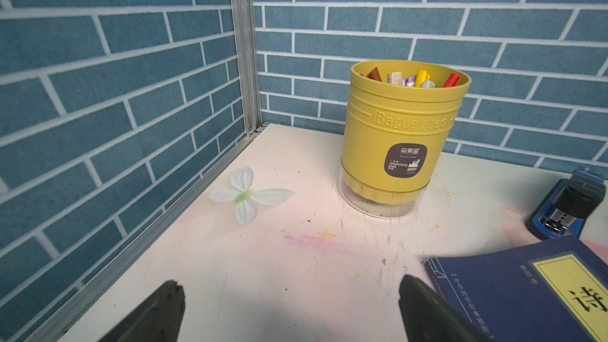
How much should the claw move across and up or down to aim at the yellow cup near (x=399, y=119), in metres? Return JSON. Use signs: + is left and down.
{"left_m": -0.102, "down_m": -0.015}
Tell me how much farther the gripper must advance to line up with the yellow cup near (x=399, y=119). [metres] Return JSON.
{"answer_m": 0.144}
